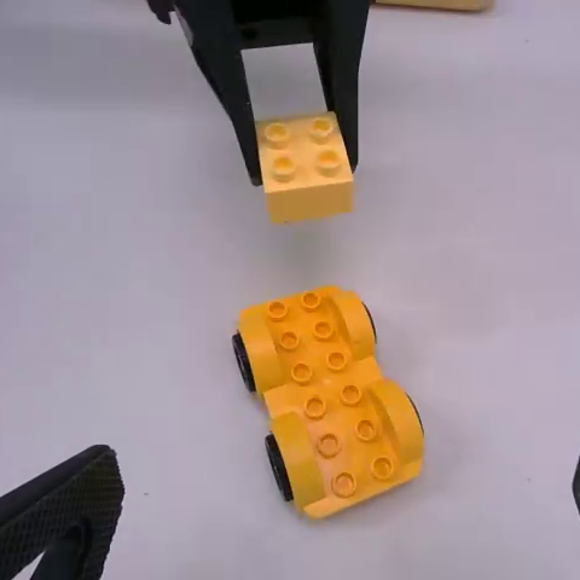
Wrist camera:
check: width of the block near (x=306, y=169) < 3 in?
yep
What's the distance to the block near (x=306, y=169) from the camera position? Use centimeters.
Roughly 17.3 cm from the viewpoint.
